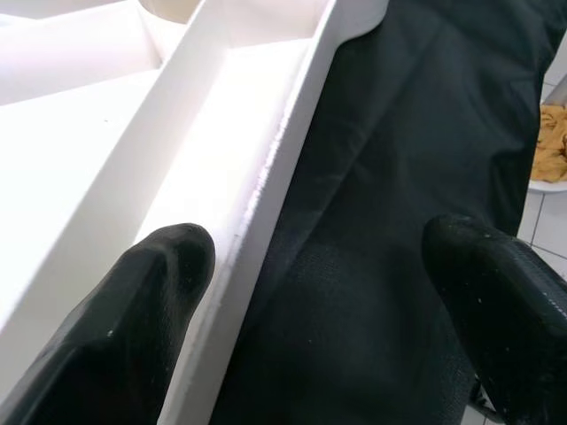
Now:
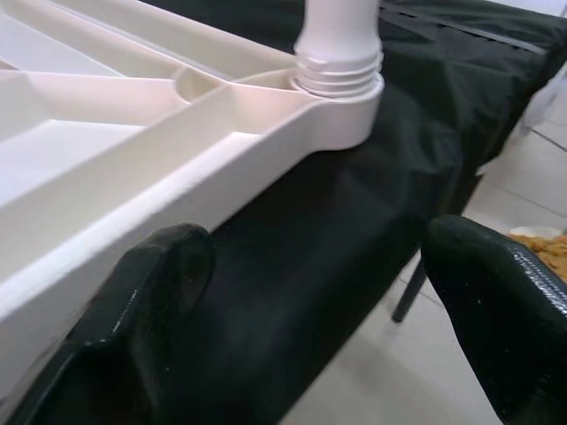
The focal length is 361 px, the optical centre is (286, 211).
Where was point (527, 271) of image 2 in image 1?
on the gripper
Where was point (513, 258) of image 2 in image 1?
on the gripper
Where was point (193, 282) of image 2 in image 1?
on the gripper
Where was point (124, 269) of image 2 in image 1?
on the gripper
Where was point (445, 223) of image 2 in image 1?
on the gripper
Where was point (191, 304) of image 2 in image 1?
on the gripper
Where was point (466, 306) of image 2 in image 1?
on the gripper
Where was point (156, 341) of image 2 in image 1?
on the gripper
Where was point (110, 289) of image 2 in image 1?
on the gripper
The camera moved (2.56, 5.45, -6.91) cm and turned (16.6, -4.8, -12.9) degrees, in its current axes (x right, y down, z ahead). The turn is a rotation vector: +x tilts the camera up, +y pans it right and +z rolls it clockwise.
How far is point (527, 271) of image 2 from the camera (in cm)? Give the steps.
Match in image 1: it moves with the camera, so can't triangulate
Depth by eye ≈ 6.5 cm
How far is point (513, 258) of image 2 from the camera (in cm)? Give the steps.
Match in image 1: it moves with the camera, so can't triangulate
Depth by eye ≈ 6.8 cm
